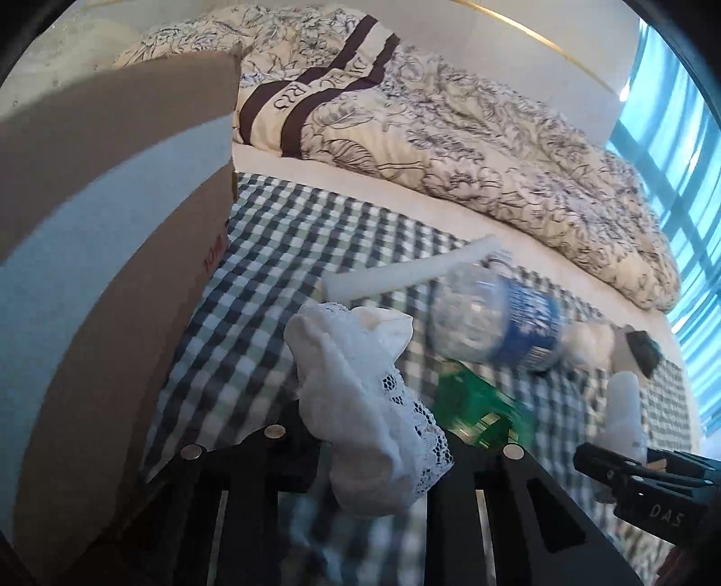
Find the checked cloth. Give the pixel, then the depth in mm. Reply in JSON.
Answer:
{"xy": [288, 243], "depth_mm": 222}

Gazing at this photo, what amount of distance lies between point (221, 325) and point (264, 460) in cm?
11.3

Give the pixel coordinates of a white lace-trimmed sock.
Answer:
[360,396]

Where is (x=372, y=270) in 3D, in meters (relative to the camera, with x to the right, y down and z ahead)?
(0.017, -0.029, 0.209)

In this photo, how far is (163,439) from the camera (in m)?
0.10

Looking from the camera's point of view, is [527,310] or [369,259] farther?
[369,259]

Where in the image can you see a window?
(676,148)

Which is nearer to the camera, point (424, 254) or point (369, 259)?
point (369, 259)

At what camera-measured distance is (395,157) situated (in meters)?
0.33

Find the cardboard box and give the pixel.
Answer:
[103,253]

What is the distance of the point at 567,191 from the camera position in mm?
343

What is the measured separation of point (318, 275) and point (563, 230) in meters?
0.37

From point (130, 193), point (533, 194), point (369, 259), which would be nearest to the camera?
point (130, 193)

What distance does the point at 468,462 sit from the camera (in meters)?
0.07

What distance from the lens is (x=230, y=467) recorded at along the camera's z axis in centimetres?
6.4

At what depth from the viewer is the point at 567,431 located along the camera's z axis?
151 millimetres

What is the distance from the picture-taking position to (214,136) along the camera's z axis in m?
0.11

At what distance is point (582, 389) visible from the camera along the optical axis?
18.0 centimetres

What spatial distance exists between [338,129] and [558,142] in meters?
0.55

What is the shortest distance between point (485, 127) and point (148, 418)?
2.307ft

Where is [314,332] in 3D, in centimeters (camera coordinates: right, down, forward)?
(-1.0, 0.7, 7.6)
